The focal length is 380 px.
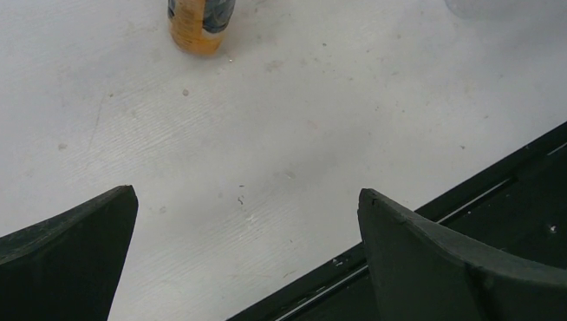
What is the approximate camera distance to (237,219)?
1.335 feet

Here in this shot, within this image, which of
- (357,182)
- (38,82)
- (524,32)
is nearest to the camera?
(38,82)

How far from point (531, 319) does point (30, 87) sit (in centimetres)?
42.8

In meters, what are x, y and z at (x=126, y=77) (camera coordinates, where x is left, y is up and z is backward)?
(0.164, 0.086, -0.379)

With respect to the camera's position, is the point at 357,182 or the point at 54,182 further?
the point at 357,182

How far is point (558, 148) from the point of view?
1.660ft

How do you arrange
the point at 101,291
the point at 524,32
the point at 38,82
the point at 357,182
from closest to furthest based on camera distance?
1. the point at 101,291
2. the point at 38,82
3. the point at 357,182
4. the point at 524,32

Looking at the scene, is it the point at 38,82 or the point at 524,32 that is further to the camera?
the point at 524,32

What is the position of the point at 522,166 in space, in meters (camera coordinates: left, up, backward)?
(-0.303, -0.007, -0.494)

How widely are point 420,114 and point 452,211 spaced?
0.125 metres

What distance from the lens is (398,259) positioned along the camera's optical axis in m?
0.110

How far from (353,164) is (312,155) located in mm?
50

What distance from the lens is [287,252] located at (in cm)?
42.0

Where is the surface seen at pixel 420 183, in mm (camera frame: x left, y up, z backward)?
(-163, -27, -458)

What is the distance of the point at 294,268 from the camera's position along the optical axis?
1.385 feet

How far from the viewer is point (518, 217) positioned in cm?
48.6

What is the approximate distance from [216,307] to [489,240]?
338 millimetres

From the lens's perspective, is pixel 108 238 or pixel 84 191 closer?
pixel 108 238

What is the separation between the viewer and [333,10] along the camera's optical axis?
432mm

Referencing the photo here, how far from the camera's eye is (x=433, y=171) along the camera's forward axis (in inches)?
18.20

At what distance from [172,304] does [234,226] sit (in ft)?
0.342

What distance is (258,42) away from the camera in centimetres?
41.1

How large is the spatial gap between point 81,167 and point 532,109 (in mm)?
544
